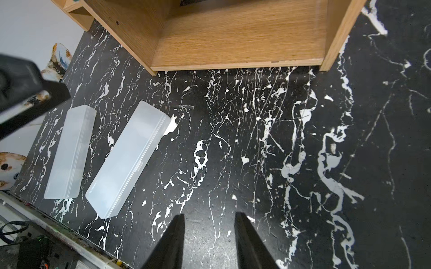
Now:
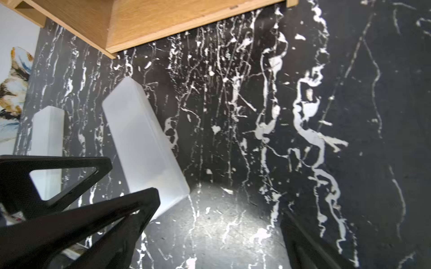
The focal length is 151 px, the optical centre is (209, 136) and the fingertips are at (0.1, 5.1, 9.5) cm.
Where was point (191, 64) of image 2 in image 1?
[228, 97]
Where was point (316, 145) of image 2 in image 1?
[336, 193]
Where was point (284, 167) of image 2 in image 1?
[305, 207]
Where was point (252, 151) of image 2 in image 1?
[277, 187]
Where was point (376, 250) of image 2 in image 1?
out of view
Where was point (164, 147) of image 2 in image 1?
[193, 166]
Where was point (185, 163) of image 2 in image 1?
[212, 185]
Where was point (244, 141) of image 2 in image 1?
[270, 176]
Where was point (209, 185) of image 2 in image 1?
[233, 210]
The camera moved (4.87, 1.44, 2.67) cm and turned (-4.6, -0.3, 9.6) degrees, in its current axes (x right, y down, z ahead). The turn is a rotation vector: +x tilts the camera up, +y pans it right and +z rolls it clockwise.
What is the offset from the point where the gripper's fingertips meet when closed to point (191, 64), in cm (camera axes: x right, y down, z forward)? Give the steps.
In image 1: (228, 97)
Lens distortion: small
With the camera's turn undone = (228, 97) rotated by (4.6, 0.3, -9.6) degrees = (221, 81)
Parallax in x = 221 - 191 = 30 px
Pixels from centre = 221 - 209 = 12 px
Depth = (focal length * move right - pixels from centre * move ahead) / parallax = (151 * 4.87 - 12 * 2.67) / 30 = (735.37 - 32.04) / 30 = 703.33 / 30 = 23.4 cm
Right of the camera: about -2.8 cm
Down from the camera: about -10.4 cm
From the fingertips = (right, down, depth) - fingertips = (-2.8, -10.4, 23.4) - (0.1, 5.1, 9.5) = (-2.9, -15.5, 13.9) cm
Between the fingers? no
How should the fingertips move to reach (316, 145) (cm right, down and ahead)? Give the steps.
In image 1: (336, 193)
Lens distortion: small
With the camera's turn undone = (336, 193) rotated by (4.6, 0.3, -9.6) degrees = (341, 158)
Parallax in x = 341 - 316 = 25 px
Pixels from centre = 341 - 209 = 132 px
Depth = (focal length * move right - pixels from centre * move ahead) / parallax = (151 * 4.87 - 132 * 2.67) / 25 = (735.37 - 352.44) / 25 = 382.93 / 25 = 15.3 cm
Right of the camera = (x - centre x) * depth / focal length = (316 - 209) * 15.3 / 151 = 10.8 cm
Down from the camera = (y - centre y) * depth / focal length = (145 - 136) * 15.3 / 151 = 0.9 cm
From the fingertips = (right, down, depth) - fingertips = (10.8, 0.9, 15.3) - (0.1, 5.1, 9.5) = (10.7, -4.2, 5.8) cm
Between the fingers? no
